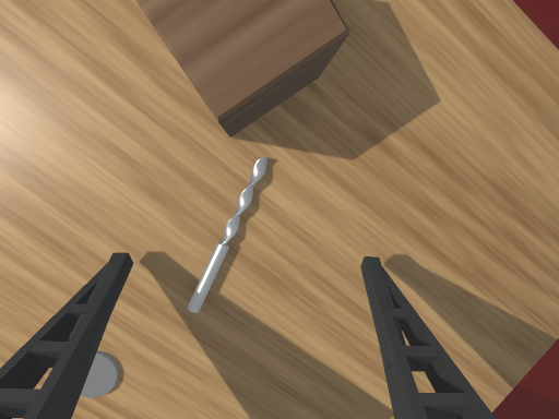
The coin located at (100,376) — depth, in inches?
4.9

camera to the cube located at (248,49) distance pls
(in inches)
3.0

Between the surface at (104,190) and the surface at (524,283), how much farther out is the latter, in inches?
0.8

